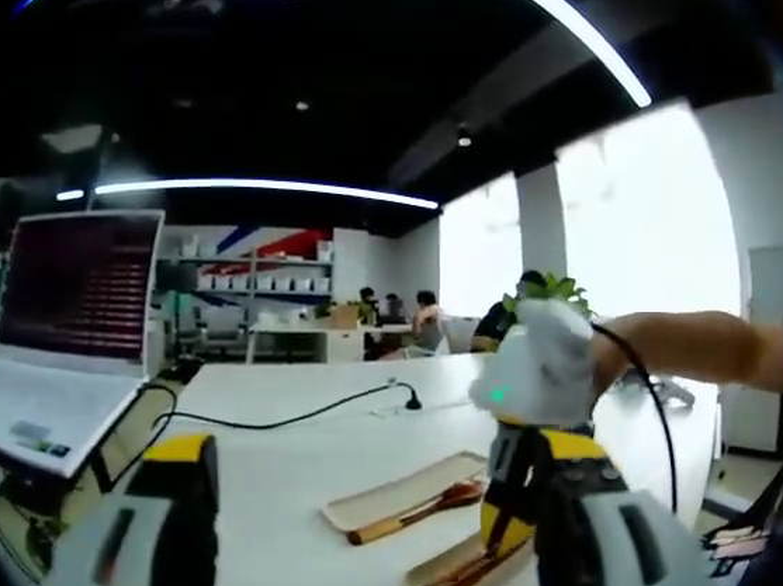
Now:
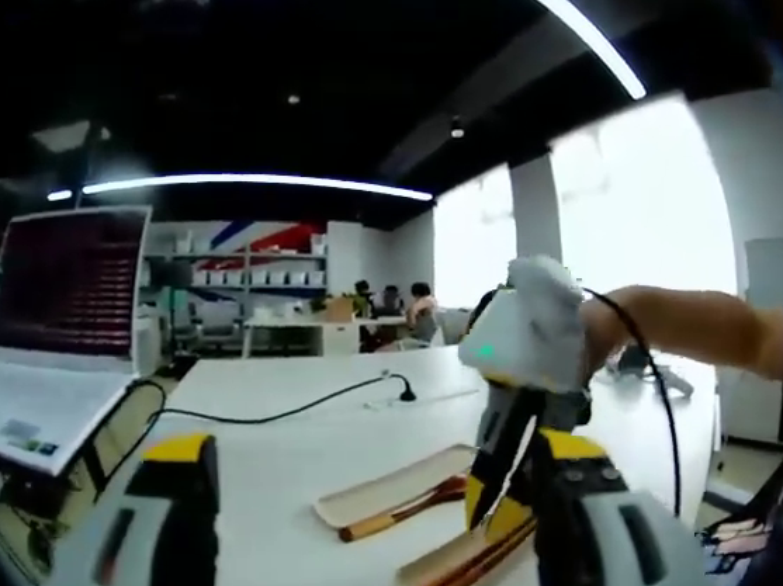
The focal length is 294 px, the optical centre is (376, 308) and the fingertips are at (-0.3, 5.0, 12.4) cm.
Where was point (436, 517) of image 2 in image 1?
[443, 522]
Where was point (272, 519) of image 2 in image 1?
[279, 521]
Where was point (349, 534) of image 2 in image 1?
[357, 538]
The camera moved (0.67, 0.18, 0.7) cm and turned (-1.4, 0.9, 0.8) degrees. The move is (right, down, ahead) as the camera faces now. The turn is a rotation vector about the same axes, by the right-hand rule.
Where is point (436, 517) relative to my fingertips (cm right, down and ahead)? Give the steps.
Match in image 1: (443, 522)
Lens distortion: too large to triangulate
Depth ≈ 24.1 cm
Right of the camera ≈ 6.1 cm
Down from the camera ≈ 21.4 cm
From the fingertips = (right, down, depth) − fingertips = (6.1, 21.4, 24.1) − (-0.3, 5.0, 12.4) = (6.4, 16.4, 11.7) cm
Between the fingers? no
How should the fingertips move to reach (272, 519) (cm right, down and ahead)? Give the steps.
Match in image 1: (279, 521)
Lens distortion: too large to triangulate
Depth ≈ 22.8 cm
Right of the camera ≈ -10.7 cm
Down from the camera ≈ 21.4 cm
From the fingertips = (right, down, depth) − fingertips = (-10.7, 21.4, 22.8) − (-0.3, 5.0, 12.4) = (-10.4, 16.4, 10.4) cm
Between the fingers? no
